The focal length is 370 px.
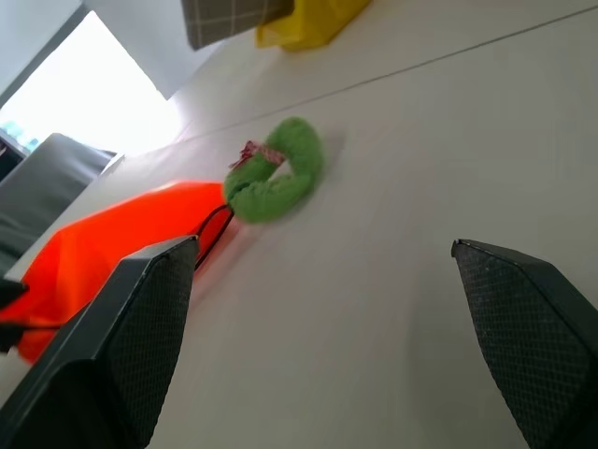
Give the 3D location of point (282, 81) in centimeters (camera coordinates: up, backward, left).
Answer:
(14.7, -37.7, 1.2)

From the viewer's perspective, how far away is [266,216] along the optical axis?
0.746 ft

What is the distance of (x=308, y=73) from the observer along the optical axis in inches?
13.75

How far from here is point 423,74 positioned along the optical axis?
223 millimetres

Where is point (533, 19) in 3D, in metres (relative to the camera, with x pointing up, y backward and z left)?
(0.106, -0.188, -0.124)

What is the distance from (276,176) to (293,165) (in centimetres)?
2.7

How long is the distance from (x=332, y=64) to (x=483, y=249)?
285 millimetres

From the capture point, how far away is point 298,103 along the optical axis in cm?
32.1

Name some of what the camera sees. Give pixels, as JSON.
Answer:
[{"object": "fuzzy green tag", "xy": [277, 172]}]

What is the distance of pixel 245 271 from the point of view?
212 millimetres

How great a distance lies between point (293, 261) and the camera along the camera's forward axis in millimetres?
190

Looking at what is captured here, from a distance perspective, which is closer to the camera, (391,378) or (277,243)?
(391,378)

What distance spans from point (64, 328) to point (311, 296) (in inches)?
4.57

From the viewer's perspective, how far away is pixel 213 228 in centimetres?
25.3

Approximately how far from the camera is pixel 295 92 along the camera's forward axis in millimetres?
342

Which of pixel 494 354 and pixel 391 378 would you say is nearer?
pixel 494 354

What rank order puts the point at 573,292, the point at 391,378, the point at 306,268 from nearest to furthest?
the point at 573,292
the point at 391,378
the point at 306,268

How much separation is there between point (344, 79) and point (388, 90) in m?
0.06
